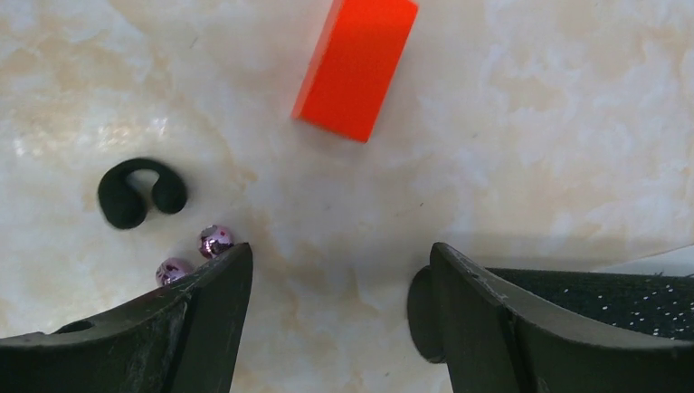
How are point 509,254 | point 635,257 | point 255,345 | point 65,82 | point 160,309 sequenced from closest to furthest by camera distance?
point 160,309 → point 65,82 → point 255,345 → point 509,254 → point 635,257

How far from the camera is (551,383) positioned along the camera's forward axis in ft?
0.20

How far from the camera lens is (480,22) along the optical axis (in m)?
0.16

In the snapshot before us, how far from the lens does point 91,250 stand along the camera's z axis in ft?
0.45

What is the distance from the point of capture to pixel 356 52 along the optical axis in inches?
4.97

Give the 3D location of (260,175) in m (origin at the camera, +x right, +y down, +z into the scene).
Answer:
(-0.033, -0.008, 0.149)

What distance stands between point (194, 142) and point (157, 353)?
0.274ft

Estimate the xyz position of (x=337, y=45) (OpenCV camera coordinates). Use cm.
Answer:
(-0.3, -4.8, 12.4)

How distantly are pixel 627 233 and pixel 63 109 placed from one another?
264 mm

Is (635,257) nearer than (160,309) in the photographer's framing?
No

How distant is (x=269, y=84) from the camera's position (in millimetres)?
144

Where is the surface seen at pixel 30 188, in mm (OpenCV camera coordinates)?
(-104, -3, 128)

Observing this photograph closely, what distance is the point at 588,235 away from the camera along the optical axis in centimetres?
20.3

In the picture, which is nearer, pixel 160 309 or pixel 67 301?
pixel 160 309

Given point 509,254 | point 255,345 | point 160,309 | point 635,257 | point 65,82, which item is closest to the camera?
point 160,309

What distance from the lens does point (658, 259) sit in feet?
0.72

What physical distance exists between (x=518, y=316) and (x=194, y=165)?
0.378ft

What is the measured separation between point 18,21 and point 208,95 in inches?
2.27

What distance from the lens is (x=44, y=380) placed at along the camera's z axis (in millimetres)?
49

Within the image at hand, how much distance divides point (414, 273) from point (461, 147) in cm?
6.0

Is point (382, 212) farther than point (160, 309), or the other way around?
point (382, 212)

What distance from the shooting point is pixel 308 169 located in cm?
15.4

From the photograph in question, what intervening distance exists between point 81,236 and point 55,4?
0.246 ft
